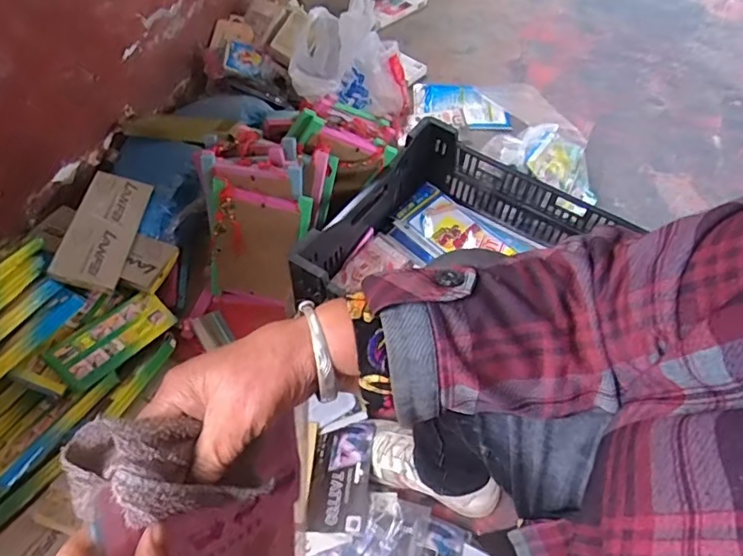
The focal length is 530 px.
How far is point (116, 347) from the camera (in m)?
0.765
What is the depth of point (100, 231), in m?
0.818
